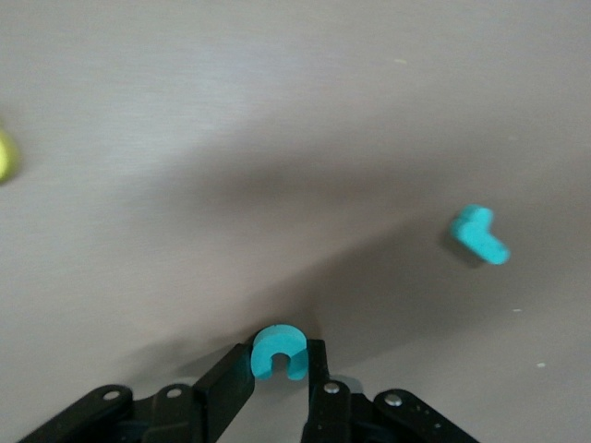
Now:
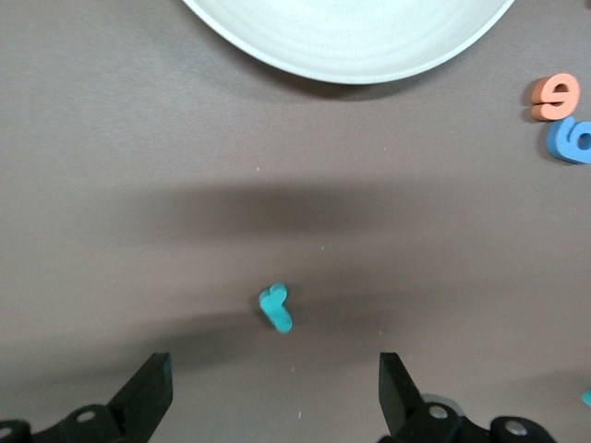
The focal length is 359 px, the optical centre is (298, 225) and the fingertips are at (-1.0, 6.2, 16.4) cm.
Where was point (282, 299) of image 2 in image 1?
[486, 223]
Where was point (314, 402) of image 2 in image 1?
[556, 344]
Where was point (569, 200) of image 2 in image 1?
out of view
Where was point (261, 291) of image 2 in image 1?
[452, 220]
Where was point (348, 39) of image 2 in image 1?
out of view
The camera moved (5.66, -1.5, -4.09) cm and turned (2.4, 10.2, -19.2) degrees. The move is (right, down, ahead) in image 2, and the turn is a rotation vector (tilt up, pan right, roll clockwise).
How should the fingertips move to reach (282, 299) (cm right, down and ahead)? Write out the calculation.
Match in image 1: (486, 223)
Lens distortion: small
Without the rotation = (486, 223) rotated by (-2.4, -10.2, 19.2) degrees = (401, 285)
Parallax in x = 401 - 282 = 119 px
Pixels from centre = 401 - 298 = 103 px
Depth = (focal length · move right - pixels from centre · move ahead) / parallax = (359 · 5.66 - 103 · (-4.09)) / 119 = (2031.94 - (-421.27)) / 119 = 2453.21 / 119 = 20.6 cm
Right of the camera = (x - centre x) · depth / focal length = (282 - 298) · 20.6 / 359 = -0.9 cm
Down from the camera = (y - centre y) · depth / focal length = (299 - 225) · 20.6 / 359 = 4.2 cm
Offset = (right, down, depth) - fingertips = (-0.9, 4.2, 20.6) - (-1.0, 6.2, 16.4) = (0.1, -2.0, 4.2) cm
Would closing now pinch that exact spot? no
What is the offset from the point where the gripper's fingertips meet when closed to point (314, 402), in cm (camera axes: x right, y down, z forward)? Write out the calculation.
Match in image 1: (556, 344)
Lens distortion: small
Without the rotation = (556, 344) rotated by (-2.4, -10.2, 19.2) degrees = (424, 412)
Parallax in x = 424 - 314 = 110 px
Pixels from centre = 424 - 298 = 126 px
Depth = (focal length · move right - pixels from centre · move ahead) / parallax = (359 · 5.66 - 126 · (-4.09)) / 110 = (2031.94 - (-515.34)) / 110 = 2547.28 / 110 = 23.2 cm
Right of the camera = (x - centre x) · depth / focal length = (314 - 298) · 23.2 / 359 = 1.0 cm
Down from the camera = (y - centre y) · depth / focal length = (402 - 225) · 23.2 / 359 = 11.4 cm
Offset = (right, down, depth) - fingertips = (1.0, 11.4, 23.2) - (-1.0, 6.2, 16.4) = (2.0, 5.2, 6.8) cm
Would closing now pinch that exact spot? no
